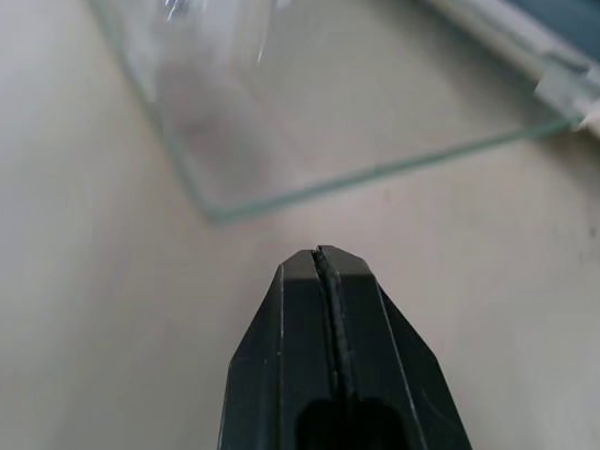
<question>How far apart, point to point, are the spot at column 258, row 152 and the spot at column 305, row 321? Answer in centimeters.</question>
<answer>roughly 9.2 cm</answer>
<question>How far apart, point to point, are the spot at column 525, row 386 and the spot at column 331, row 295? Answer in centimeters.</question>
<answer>roughly 8.1 cm</answer>
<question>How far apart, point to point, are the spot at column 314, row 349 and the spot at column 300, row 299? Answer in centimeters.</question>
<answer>roughly 1.0 cm</answer>
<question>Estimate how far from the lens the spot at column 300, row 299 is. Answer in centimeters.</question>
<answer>roughly 7.1 cm</answer>
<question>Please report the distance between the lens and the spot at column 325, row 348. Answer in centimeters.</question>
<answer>roughly 6.3 cm</answer>
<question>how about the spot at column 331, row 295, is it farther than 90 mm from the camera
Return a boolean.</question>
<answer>false</answer>
